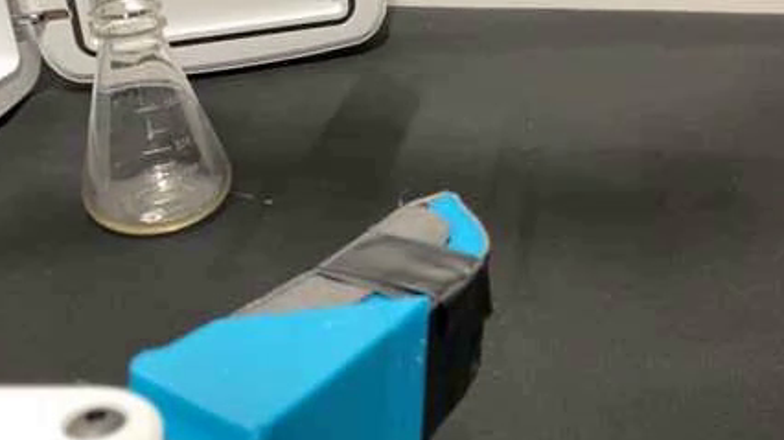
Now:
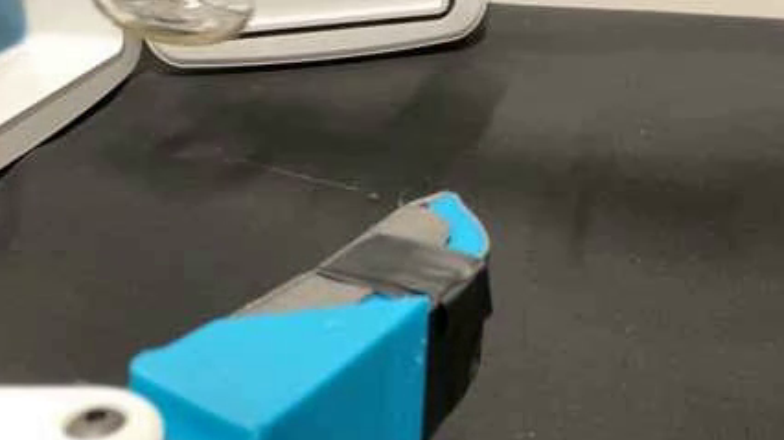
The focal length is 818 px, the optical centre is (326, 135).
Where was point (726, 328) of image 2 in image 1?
[603, 309]
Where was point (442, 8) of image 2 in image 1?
[343, 13]
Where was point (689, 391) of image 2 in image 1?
[566, 372]
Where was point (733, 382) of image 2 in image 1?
[608, 360]
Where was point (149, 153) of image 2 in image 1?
[47, 172]
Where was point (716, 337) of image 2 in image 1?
[594, 319]
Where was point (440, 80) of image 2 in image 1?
[344, 84]
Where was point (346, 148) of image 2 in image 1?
[249, 156]
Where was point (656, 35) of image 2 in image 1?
[551, 32]
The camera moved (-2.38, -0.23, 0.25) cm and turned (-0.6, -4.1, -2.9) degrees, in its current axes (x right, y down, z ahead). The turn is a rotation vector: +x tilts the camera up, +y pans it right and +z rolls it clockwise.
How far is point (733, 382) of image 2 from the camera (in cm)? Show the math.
Match in image 1: (608, 360)
Lens distortion: too large to triangulate
Depth by eye ≈ 30.0 cm
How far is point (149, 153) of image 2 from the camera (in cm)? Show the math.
Match in image 1: (47, 172)
Lens distortion: small
With the camera's turn undone = (47, 172) rotated by (0.6, 4.1, 2.9) degrees = (110, 150)
Shift in x = 110 - 149 = -39 px
Pixels from centre = 110 - 326 = -216 px
Depth = (focal length * move right - pixels from centre * move ahead) / shift = (818 * (-2.38) - (-216) * 0.25) / (-39) = (-1946.84 - (-54)) / (-39) = -1892.84 / (-39) = 48.5 cm
